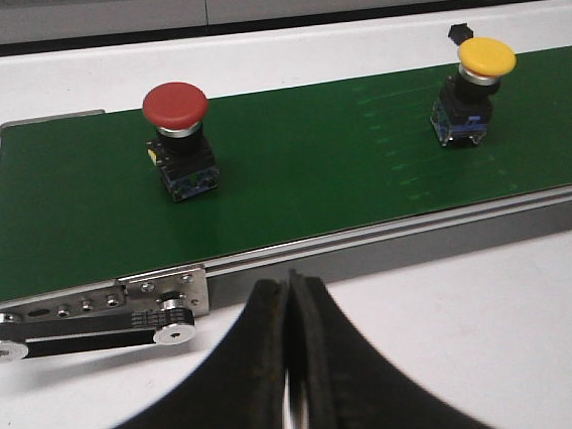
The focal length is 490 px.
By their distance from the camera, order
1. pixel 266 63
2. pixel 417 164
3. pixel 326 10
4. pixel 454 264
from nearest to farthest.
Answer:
pixel 417 164, pixel 454 264, pixel 266 63, pixel 326 10

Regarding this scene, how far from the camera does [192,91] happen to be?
0.958 feet

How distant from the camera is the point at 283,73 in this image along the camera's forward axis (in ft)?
1.773

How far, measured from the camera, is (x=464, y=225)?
0.390 metres

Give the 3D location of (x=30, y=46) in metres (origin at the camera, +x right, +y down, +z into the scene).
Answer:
(-0.275, -0.181, 0.535)

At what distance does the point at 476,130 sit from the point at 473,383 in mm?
183

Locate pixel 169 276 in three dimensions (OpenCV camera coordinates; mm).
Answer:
(-73, 39, 313)

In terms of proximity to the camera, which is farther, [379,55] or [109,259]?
[379,55]

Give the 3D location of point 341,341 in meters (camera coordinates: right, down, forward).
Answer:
(0.009, 0.021, 0.085)

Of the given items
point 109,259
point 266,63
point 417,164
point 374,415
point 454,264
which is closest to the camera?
point 374,415

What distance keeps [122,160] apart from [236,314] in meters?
0.141

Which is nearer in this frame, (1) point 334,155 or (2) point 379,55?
(1) point 334,155

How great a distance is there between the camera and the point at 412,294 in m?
0.394

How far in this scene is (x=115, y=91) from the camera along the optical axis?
0.507 meters

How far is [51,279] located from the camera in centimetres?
30.4

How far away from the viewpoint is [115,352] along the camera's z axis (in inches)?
13.85

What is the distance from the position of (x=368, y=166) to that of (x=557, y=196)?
0.473ft

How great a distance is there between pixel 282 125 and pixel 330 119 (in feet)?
0.132

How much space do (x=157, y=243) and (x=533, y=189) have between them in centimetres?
27.2

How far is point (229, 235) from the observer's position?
0.330 m

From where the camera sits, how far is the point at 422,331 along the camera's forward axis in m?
0.378

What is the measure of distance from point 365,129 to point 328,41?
0.225 meters

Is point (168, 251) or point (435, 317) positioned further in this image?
point (435, 317)
